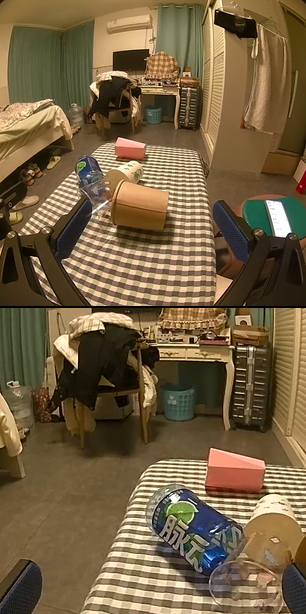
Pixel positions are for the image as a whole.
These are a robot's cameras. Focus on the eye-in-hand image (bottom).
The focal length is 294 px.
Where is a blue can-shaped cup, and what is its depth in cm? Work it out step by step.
Location: (194, 528)
Edges: (172, 548), (208, 504)
Apparent size = √((208 - 172)² + (548 - 504)²) = 57 px
True size ≈ 6.0 cm
Distance = focal length × true size / apparent size = 294 × 6.0 / 57 = 30.9 cm
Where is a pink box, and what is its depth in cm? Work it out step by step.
Location: (234, 477)
Edges: (233, 492), (238, 454)
Apparent size = √((238 - 233)² + (492 - 454)²) = 38 px
True size ≈ 6.2 cm
Distance = focal length × true size / apparent size = 294 × 6.2 / 38 = 48.0 cm
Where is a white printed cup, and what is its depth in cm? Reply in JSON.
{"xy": [273, 520], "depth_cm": 29.3}
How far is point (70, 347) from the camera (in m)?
1.557
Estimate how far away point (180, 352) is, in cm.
209.9
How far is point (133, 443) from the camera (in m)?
2.074
